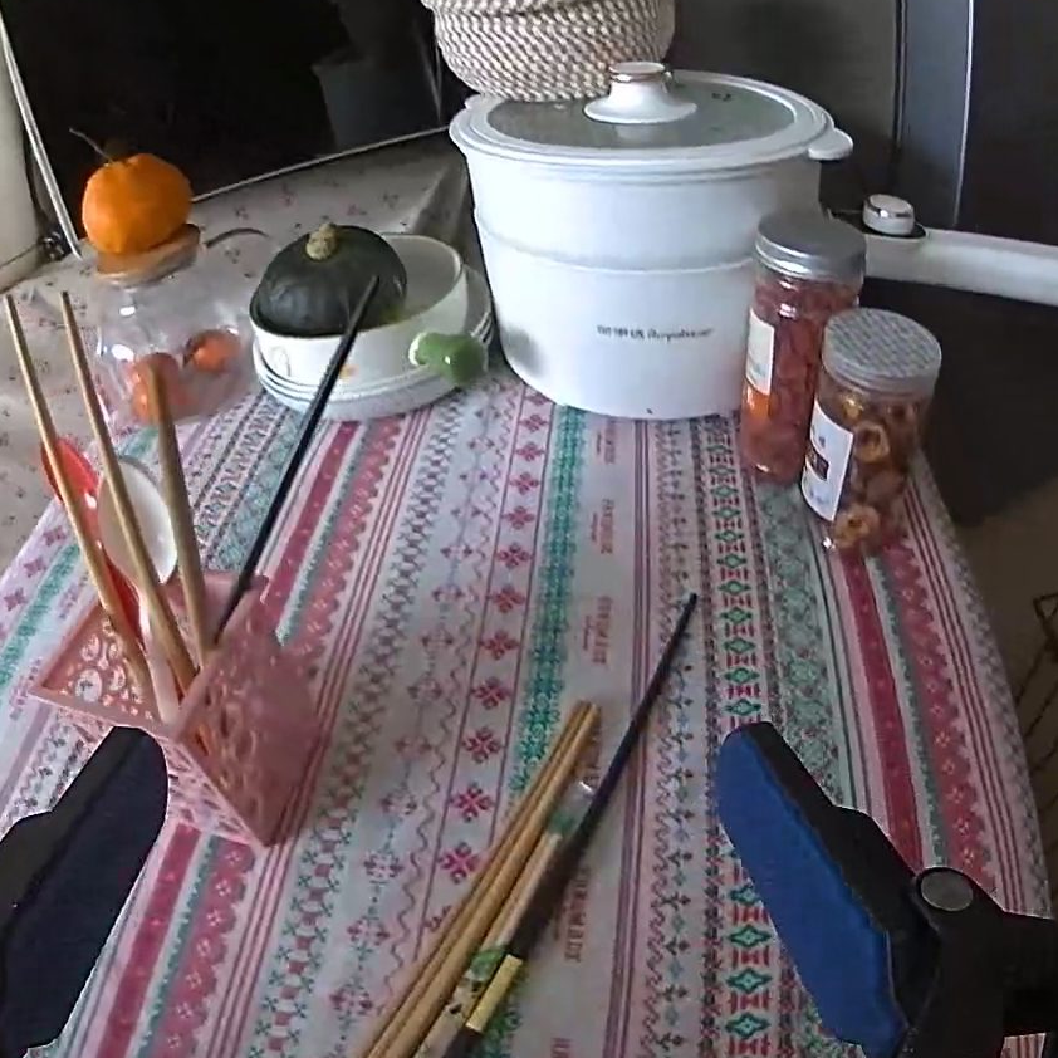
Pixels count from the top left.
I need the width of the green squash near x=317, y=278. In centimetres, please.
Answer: The width of the green squash near x=317, y=278 is 9.7 centimetres.
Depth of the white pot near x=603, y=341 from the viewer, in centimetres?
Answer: In camera coordinates, the white pot near x=603, y=341 has a depth of 42.4 centimetres.
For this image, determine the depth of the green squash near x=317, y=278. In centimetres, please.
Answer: The green squash near x=317, y=278 has a depth from the camera of 47.4 centimetres.
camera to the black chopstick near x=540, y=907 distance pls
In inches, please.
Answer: In this image, the depth of the black chopstick near x=540, y=907 is roughly 10.6 inches.
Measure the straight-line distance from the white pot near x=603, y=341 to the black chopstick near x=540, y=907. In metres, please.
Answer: Straight-line distance, the white pot near x=603, y=341 to the black chopstick near x=540, y=907: 0.299 metres.
